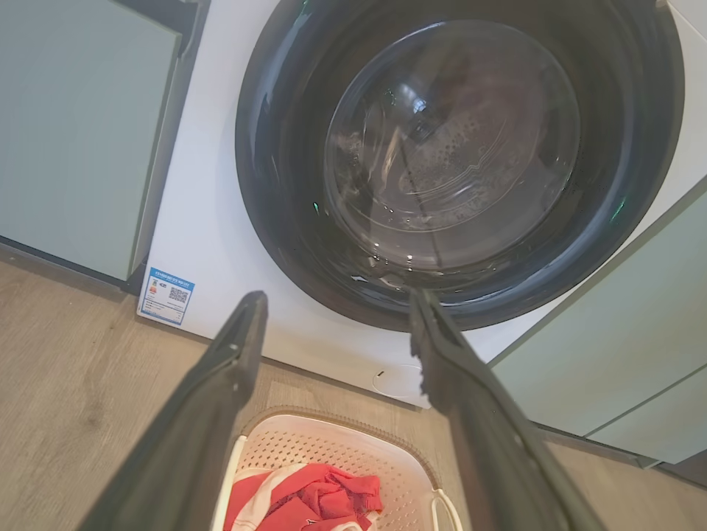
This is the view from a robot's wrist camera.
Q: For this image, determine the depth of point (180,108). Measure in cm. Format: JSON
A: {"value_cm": 39.7}
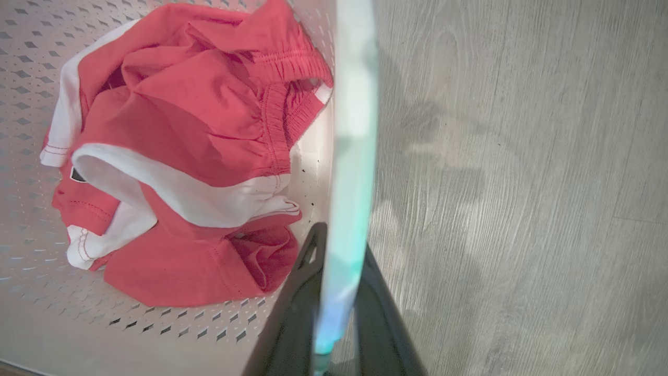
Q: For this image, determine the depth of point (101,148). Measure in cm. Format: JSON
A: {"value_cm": 13.0}
